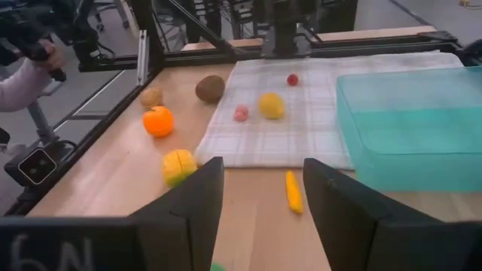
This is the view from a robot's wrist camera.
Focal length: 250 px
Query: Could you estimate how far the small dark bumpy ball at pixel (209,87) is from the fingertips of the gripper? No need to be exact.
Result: Roughly 0.41 meters.
